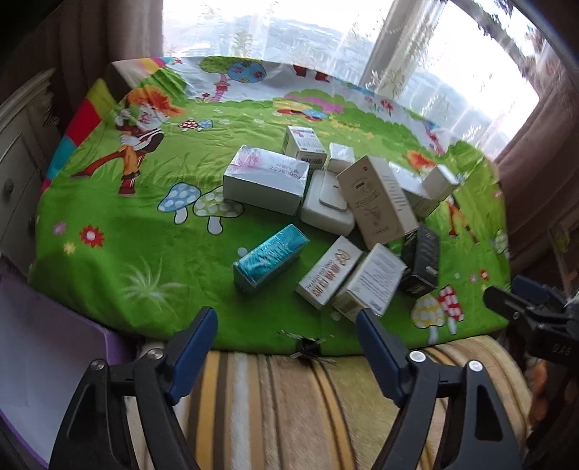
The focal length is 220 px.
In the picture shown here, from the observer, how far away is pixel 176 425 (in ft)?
0.141

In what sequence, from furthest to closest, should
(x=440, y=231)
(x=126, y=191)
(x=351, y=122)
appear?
1. (x=351, y=122)
2. (x=440, y=231)
3. (x=126, y=191)

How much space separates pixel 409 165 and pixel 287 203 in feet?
1.096

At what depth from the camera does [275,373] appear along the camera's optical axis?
15.9cm

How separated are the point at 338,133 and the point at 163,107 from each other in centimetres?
35.1

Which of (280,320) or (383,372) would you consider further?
(280,320)

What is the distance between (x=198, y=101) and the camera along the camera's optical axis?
37.1 cm

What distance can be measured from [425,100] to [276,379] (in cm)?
81.4

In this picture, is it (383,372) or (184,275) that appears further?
(184,275)

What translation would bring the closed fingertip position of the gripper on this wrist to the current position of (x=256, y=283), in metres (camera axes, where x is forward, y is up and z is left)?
(0.047, 0.008, 0.023)

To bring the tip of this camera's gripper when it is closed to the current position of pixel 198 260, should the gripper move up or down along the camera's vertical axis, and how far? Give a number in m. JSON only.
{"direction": "up", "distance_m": 0.024}

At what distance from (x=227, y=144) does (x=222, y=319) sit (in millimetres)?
252

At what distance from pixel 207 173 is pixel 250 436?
28.0cm

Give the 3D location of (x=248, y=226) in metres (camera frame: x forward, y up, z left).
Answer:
(0.237, 0.025, 0.040)

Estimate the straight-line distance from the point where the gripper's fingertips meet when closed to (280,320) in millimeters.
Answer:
71

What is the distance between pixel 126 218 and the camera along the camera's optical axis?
0.207 meters

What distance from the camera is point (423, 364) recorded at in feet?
0.202

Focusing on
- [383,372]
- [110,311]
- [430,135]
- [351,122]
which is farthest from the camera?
[430,135]

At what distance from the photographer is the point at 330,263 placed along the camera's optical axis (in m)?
0.217

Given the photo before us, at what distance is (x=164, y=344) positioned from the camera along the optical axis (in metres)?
0.166

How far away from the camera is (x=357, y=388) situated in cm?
14.8

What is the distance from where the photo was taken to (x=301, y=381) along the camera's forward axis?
15.1 centimetres

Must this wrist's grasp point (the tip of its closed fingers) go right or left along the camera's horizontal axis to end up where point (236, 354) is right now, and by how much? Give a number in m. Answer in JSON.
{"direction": "left", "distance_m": 0.043}

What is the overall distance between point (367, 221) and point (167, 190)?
239 millimetres

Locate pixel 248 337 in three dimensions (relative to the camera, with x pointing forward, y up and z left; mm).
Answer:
(181, -76, 32)

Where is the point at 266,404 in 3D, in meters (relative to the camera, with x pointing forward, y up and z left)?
(0.126, -0.107, 0.013)
